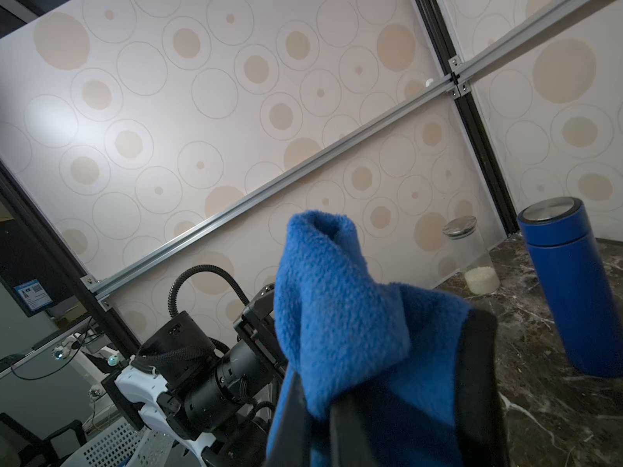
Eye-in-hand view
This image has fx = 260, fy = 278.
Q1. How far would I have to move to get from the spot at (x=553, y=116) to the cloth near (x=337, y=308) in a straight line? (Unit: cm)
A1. approx. 70.0 centimeters

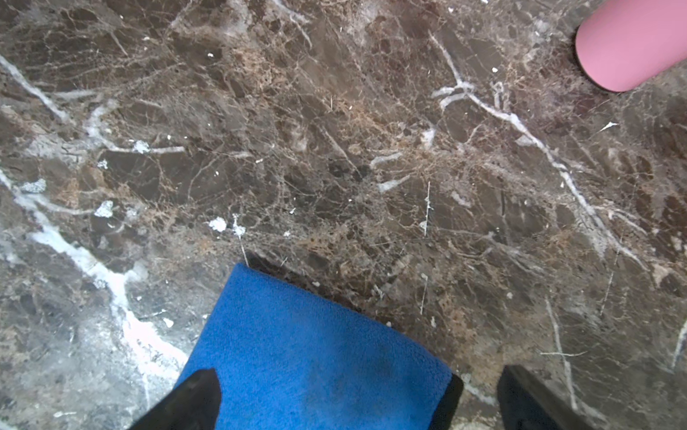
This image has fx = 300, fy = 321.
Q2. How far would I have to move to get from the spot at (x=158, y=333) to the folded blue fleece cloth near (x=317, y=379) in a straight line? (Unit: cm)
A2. approx. 9.4 centimeters

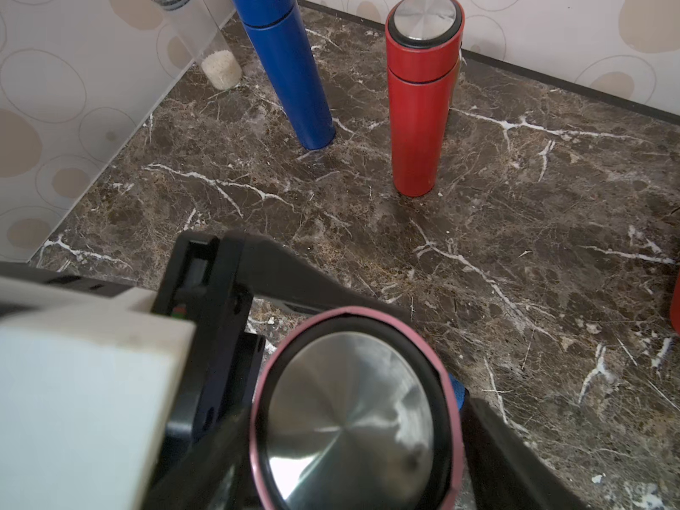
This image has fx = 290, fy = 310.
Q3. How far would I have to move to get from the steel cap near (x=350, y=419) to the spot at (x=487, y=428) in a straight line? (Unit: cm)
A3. approx. 3.8 centimeters

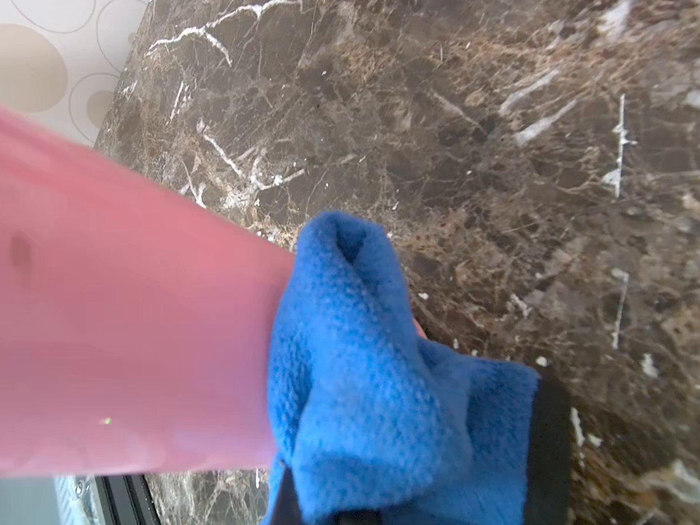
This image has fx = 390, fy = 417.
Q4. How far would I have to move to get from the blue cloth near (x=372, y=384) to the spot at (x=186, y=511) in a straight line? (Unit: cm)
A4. approx. 24.4 centimeters

